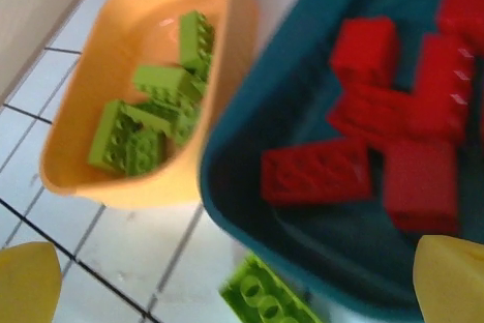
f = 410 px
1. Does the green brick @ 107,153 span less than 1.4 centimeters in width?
No
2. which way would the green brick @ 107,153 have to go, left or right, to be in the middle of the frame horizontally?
right
